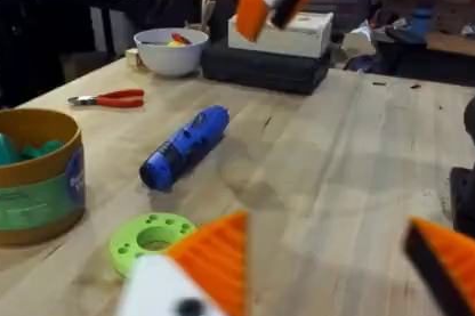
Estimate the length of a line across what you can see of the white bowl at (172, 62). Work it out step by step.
Physical size ≈ 12.0 cm
Edge pixels: (139, 52), (200, 52)
Size in the image = 200 − 139 = 61 px
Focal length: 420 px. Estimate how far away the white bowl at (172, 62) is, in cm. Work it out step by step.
Depth = focal length × physical size / size in the image = 420 × 12.0 / 61 = 82.6 cm
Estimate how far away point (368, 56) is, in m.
1.472
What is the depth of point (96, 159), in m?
0.579
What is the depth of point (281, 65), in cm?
77.8
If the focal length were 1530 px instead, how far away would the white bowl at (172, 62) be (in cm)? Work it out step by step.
Depth = focal length × physical size / size in the image = 1530 × 12.0 / 61 = 301.0 cm
